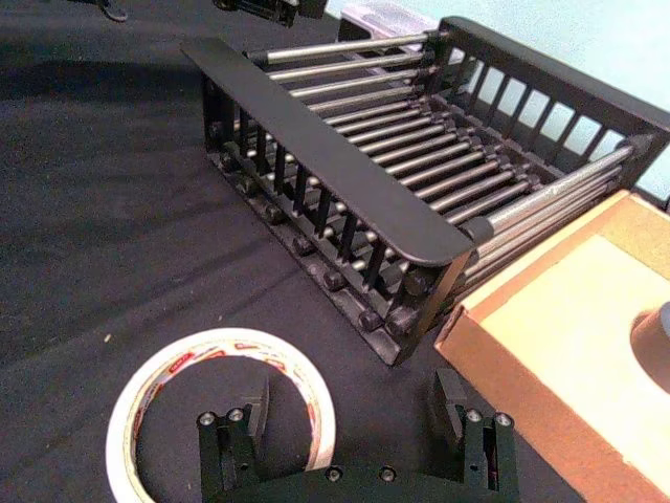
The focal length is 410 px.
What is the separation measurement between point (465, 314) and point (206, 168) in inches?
8.54

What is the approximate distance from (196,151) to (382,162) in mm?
147

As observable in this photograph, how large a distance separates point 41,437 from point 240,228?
5.88 inches

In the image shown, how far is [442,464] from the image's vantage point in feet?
0.602

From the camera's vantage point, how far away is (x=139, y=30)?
1.551 feet

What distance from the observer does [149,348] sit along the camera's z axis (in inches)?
7.89

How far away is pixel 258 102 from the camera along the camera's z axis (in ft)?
0.694

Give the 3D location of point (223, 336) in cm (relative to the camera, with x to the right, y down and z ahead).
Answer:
(-5.6, 3.9, 20.1)

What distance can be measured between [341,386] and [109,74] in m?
0.373

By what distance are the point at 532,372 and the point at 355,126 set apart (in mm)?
253

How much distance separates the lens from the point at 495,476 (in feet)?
0.474

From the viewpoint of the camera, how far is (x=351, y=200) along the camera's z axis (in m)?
0.164

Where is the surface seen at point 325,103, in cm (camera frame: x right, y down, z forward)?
(-1.1, -13.0, 34.7)

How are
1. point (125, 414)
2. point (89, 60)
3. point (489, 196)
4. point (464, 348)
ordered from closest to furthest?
point (125, 414) → point (464, 348) → point (489, 196) → point (89, 60)

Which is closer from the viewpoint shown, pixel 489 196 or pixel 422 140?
pixel 489 196

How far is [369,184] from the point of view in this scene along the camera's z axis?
173mm

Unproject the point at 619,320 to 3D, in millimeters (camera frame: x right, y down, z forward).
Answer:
(181, 40, 262)

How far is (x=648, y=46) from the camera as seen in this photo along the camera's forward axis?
13.84 inches

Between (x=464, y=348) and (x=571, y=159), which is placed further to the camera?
(x=571, y=159)

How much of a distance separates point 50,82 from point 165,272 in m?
0.261

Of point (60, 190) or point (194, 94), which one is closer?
point (60, 190)

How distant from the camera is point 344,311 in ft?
0.755

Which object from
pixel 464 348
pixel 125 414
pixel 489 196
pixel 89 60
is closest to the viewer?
pixel 125 414
